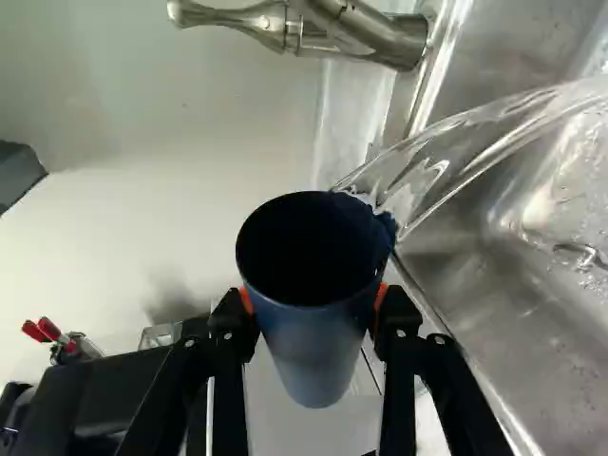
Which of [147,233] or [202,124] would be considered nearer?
[202,124]

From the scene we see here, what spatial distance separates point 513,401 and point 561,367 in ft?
0.25

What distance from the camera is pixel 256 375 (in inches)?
16.12

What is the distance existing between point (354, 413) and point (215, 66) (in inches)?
23.00

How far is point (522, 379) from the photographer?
0.25 meters

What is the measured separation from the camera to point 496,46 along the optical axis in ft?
0.80

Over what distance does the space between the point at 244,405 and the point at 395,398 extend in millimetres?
62

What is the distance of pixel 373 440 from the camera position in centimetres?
35.7

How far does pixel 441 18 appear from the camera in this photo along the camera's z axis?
23.5 cm

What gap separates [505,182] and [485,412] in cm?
40.1

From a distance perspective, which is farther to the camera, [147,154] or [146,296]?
[146,296]

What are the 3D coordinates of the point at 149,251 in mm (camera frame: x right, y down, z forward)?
(-350, 29, 485)

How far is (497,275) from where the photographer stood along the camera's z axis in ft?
1.14

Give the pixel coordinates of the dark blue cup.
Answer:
(317, 357)

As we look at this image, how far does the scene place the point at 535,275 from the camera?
338 mm

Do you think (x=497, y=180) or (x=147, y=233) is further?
(x=147, y=233)

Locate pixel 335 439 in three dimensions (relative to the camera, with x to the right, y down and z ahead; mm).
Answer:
(36, 317, 354)

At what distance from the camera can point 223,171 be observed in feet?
1.37
